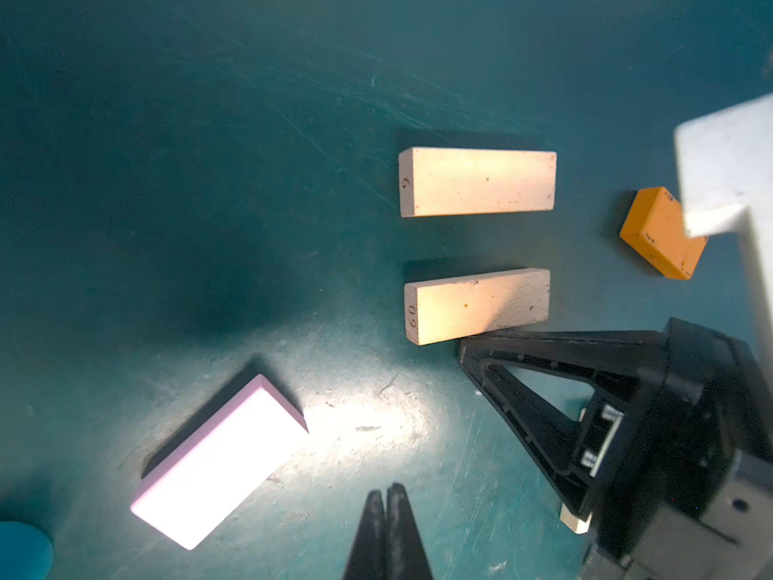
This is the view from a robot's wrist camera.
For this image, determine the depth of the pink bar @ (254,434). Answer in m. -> 0.133 meters
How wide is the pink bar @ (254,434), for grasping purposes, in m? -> 0.031 meters
